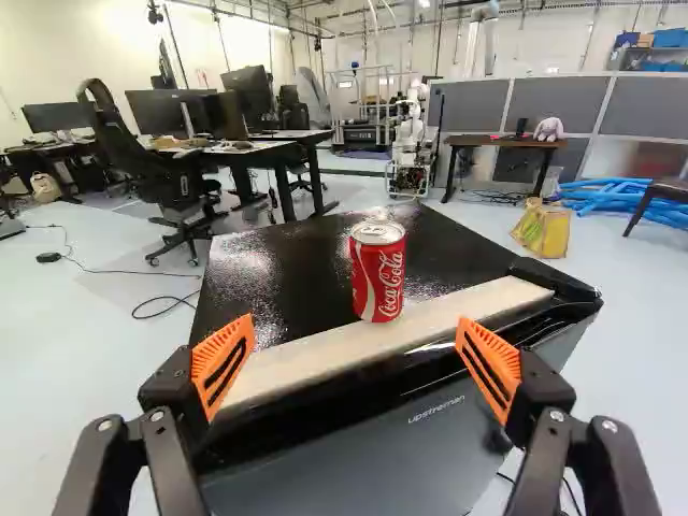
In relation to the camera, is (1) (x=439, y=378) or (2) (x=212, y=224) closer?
(1) (x=439, y=378)

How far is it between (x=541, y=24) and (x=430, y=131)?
5.516m

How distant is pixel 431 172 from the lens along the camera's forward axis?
2937 mm

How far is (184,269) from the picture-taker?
1915 millimetres

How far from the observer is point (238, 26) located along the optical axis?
554.1 centimetres

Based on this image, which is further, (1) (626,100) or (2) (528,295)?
(1) (626,100)

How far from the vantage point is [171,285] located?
1740mm

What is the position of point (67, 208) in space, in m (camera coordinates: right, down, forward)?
(-3.944, -0.853, 3.396)

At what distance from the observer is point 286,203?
7.214 ft

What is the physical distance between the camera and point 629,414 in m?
0.943

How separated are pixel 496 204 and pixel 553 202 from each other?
56.3 cm

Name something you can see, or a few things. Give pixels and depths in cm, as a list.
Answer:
- grey partitions (538, 105): 264.5 cm

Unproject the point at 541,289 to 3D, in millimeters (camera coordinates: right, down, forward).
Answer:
(239, 25, 326)

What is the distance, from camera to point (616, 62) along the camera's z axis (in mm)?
2531

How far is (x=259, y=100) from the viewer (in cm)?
215.6

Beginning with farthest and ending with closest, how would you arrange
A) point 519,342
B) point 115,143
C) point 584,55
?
point 584,55
point 115,143
point 519,342

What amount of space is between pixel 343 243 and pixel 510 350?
373 mm

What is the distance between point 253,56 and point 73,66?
11.773 ft
